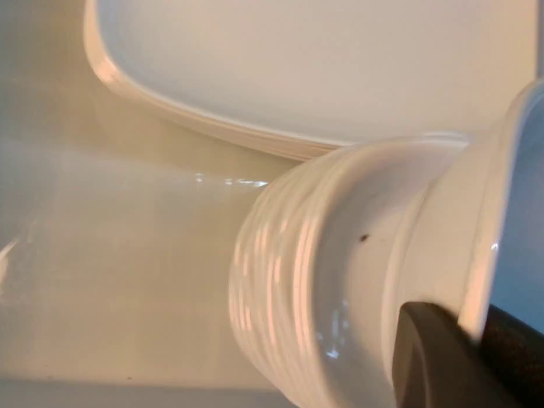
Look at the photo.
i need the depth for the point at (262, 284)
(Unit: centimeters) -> 21.6 cm
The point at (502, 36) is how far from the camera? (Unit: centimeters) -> 30.5 cm
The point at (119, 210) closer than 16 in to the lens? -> yep
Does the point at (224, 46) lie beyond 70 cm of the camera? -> nope
